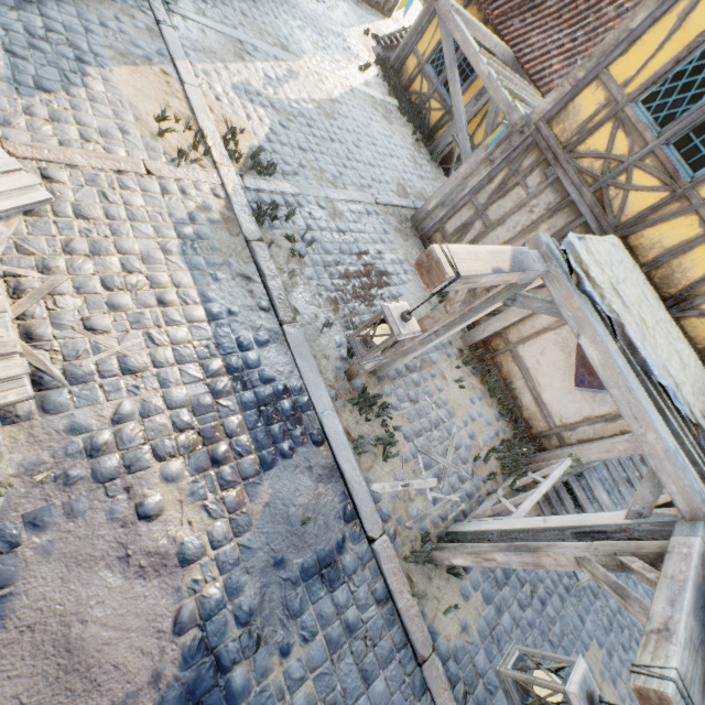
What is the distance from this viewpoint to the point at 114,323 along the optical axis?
12.6 feet

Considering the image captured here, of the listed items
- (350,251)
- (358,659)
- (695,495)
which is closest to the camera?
(695,495)

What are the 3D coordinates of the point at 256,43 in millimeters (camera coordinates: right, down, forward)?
(-2136, -6848, 7812)

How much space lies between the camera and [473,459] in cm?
613

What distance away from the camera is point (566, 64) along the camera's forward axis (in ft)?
26.9

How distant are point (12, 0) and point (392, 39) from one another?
11.2m

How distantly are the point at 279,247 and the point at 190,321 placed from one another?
204cm

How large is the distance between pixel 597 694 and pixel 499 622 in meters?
3.45

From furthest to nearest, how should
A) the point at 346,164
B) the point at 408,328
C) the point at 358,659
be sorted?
the point at 346,164, the point at 358,659, the point at 408,328

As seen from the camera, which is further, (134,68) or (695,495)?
(134,68)

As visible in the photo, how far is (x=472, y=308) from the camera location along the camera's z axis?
4.19 metres

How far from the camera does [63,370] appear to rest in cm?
343

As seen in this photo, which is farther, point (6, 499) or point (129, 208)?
point (129, 208)

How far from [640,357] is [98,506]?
5.32 m

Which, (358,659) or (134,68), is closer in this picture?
(358,659)

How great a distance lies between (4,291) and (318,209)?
471 centimetres

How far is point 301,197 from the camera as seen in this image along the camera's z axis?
650cm

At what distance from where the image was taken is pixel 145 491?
11.1ft

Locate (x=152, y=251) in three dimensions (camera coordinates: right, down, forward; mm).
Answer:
(-2521, -1271, 4445)

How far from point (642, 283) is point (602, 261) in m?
1.31

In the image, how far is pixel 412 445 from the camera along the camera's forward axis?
5.51 m

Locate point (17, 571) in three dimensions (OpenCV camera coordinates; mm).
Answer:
(-2606, 1699, 2738)

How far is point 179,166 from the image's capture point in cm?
518
